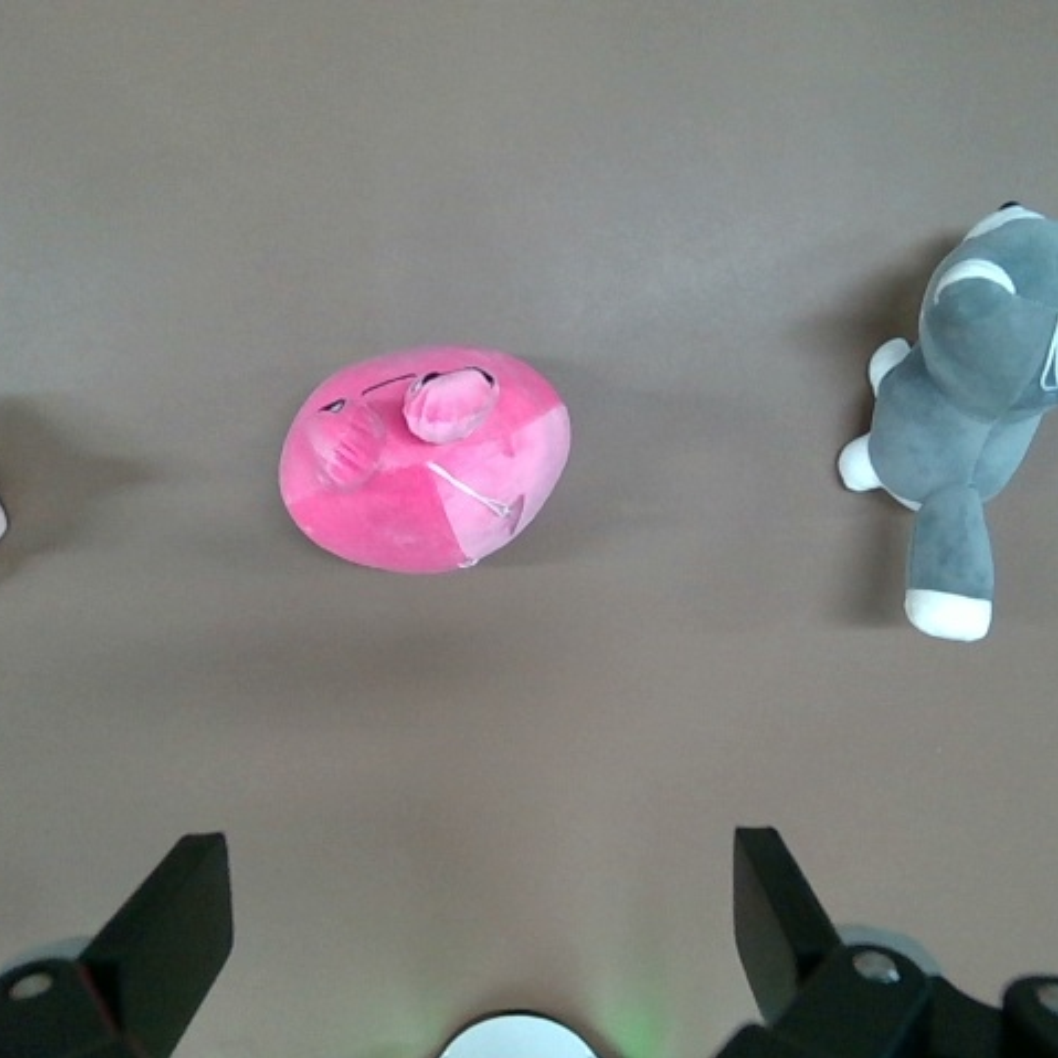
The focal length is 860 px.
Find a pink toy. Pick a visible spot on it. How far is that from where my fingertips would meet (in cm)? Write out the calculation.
Where the fingertips would meet: pixel (483, 844), depth ≈ 16.4 cm
Pink toy: pixel (425, 460), depth ≈ 48.9 cm
Forward = object depth − fingertip depth = 48.9 − 16.4 = 32.5 cm
Right of the fingertips ≈ -5.5 cm
Down from the fingertips ≈ -10.1 cm
Straight-line distance = √(forward² + right² + down²) = √(32.5² + (-5.5)² + (-10.1)²) = 34.5 cm
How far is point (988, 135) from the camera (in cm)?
59.3
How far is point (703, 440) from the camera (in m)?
0.63
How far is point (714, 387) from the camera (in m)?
0.63
